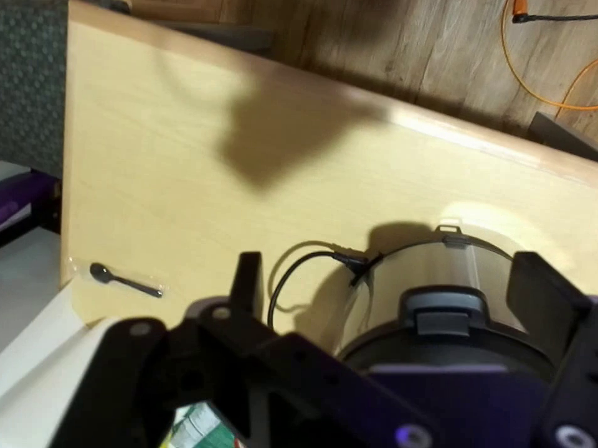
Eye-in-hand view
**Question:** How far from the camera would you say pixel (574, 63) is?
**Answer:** 117.4 cm

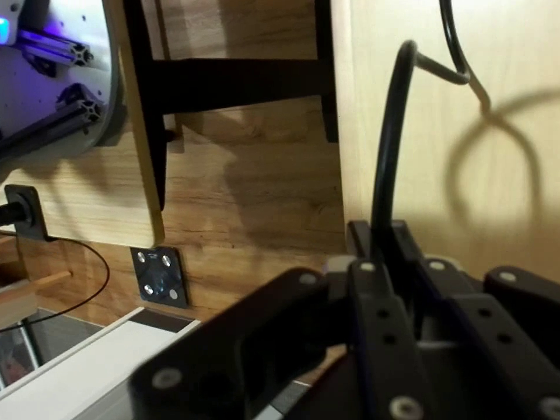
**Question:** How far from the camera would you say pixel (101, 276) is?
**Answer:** 219.3 cm

